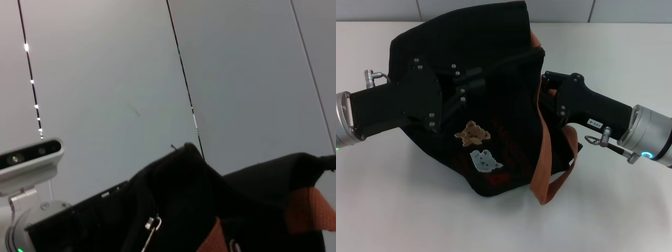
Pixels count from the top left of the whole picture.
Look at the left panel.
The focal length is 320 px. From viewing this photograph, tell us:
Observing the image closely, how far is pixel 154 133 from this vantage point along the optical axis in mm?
884

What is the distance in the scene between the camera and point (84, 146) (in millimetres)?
792

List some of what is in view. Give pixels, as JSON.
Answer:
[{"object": "black fabric", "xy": [199, 199]}]

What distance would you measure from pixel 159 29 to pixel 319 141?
1.931 ft

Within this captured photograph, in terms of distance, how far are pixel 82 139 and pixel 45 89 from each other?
0.489 feet

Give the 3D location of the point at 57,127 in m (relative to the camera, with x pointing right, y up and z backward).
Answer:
(-0.276, -0.003, -0.771)

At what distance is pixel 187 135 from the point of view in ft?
3.042

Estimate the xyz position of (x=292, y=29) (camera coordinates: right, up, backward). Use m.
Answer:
(0.227, 0.182, -0.602)

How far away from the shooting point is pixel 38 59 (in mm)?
788

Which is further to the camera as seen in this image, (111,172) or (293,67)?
(111,172)

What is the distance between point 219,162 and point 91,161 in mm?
332

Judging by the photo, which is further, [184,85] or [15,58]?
[184,85]

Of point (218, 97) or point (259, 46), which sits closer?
point (259, 46)

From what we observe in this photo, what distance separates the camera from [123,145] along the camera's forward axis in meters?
0.837

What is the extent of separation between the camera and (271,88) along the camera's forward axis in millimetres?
663

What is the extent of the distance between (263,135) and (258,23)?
23.8 cm

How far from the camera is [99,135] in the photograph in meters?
0.815

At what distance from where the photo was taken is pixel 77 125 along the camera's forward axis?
2.612ft
